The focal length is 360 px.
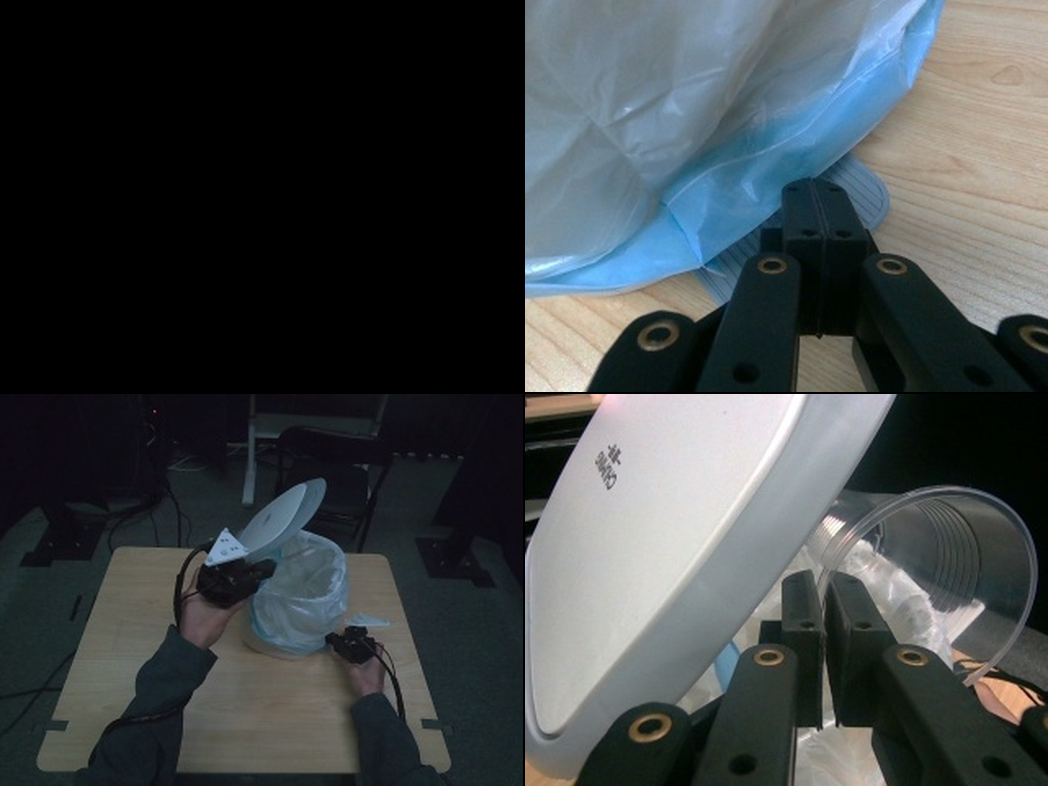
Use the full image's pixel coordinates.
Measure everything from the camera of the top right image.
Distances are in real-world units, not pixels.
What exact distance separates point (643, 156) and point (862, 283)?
0.170 ft

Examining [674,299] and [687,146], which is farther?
[674,299]

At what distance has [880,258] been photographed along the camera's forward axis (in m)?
0.074

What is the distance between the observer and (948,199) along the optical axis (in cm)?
13.0

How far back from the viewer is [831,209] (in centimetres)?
8.7

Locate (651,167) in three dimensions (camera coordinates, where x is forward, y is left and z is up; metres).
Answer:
(0.077, 0.030, 0.006)

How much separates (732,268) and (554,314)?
71mm

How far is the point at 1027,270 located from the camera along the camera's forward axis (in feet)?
0.369

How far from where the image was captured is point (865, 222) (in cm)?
12.5

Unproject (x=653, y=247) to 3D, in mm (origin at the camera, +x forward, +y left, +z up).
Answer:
(88, 33, -13)

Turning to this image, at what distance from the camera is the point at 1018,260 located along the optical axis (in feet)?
0.376

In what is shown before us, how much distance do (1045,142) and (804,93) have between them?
0.102m

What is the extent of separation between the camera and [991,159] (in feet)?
0.452

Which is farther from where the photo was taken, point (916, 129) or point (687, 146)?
point (916, 129)

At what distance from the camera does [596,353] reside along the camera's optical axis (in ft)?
0.367

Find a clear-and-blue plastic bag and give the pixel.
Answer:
[632,123]

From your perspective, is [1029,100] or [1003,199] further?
[1029,100]

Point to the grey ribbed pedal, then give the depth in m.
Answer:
(865, 192), 0.131 m

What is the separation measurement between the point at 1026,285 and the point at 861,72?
82mm
